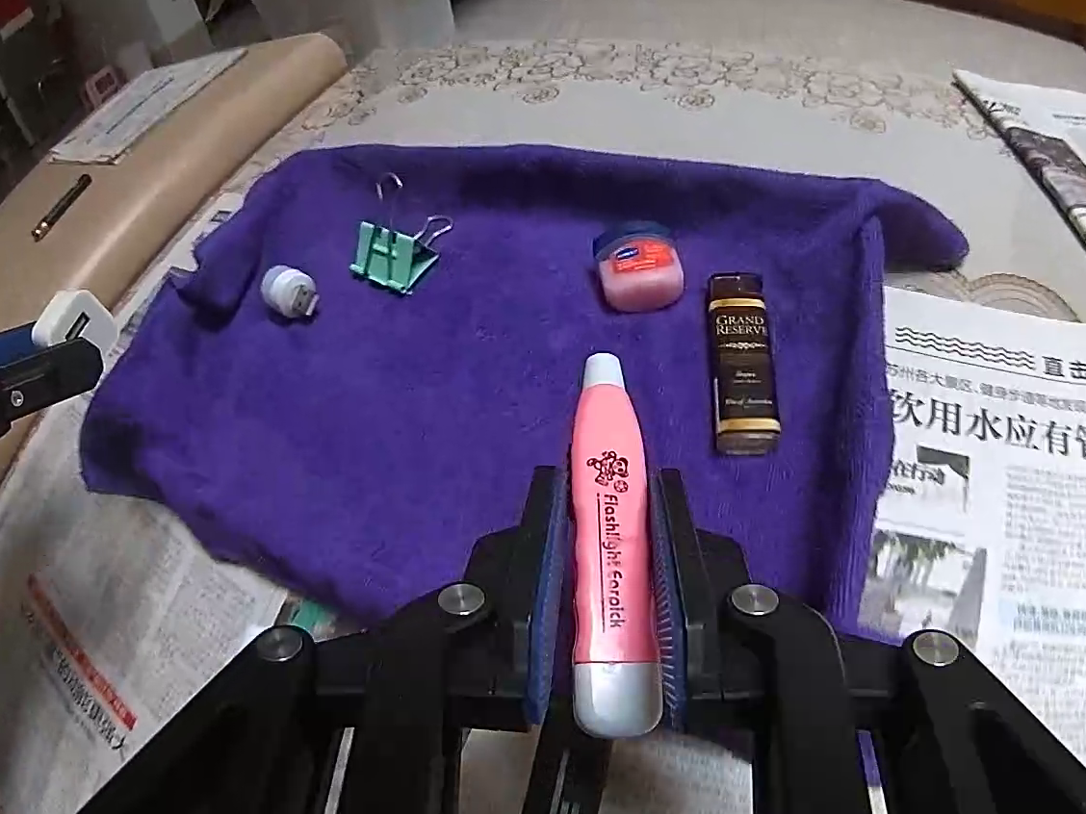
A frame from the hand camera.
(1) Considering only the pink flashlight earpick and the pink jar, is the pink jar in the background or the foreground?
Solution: the background
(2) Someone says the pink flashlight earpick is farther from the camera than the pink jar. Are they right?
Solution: no
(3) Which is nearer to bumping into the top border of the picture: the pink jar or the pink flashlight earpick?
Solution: the pink jar
